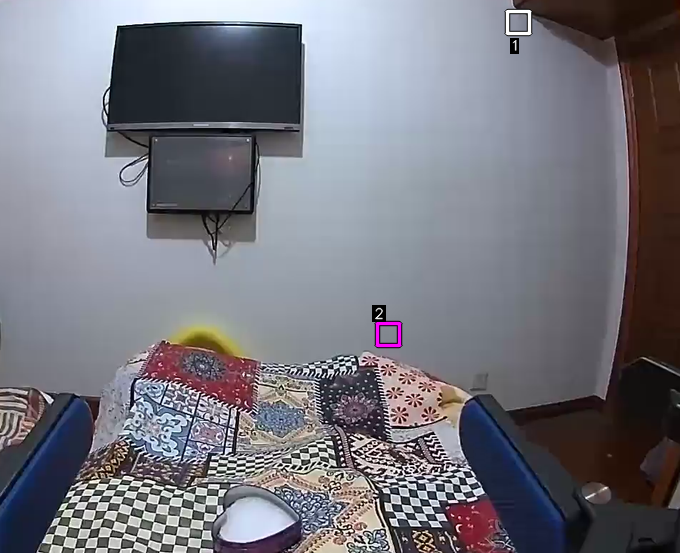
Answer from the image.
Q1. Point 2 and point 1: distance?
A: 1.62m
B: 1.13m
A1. A

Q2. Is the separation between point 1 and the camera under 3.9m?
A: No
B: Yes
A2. B

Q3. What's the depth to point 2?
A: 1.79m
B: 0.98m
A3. A

